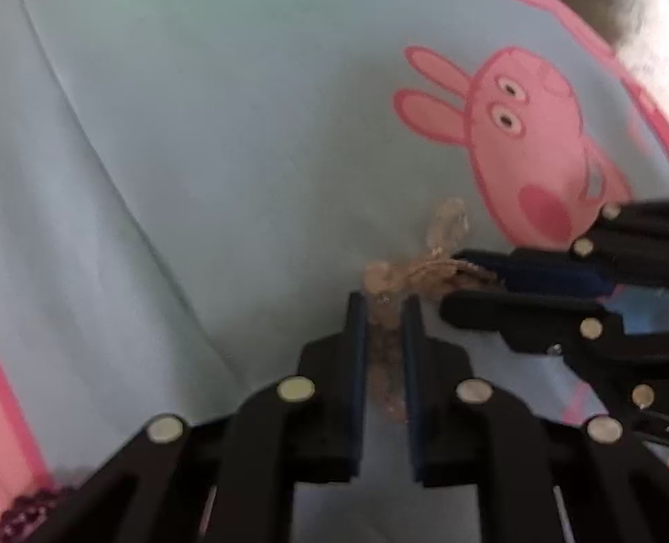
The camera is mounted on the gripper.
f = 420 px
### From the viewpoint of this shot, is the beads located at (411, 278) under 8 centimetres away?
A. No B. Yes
A.

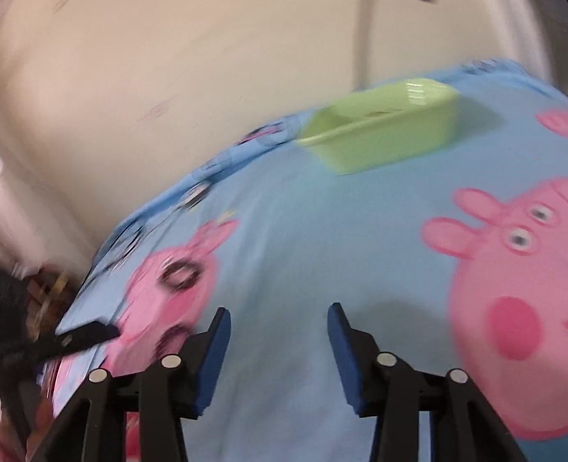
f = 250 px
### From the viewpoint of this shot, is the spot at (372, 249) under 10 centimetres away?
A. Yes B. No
B.

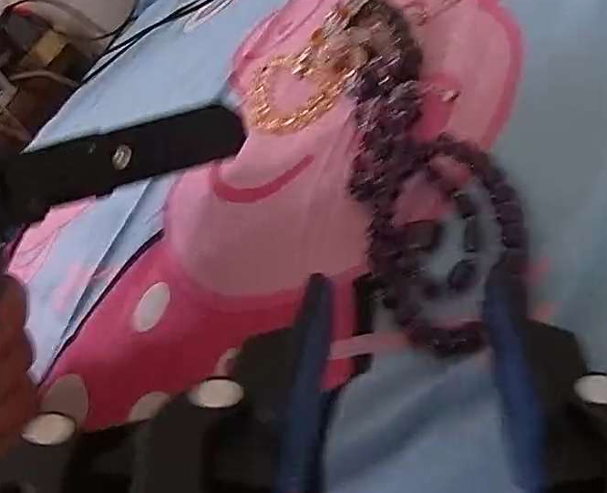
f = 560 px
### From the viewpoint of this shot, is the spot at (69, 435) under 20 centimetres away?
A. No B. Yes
B.

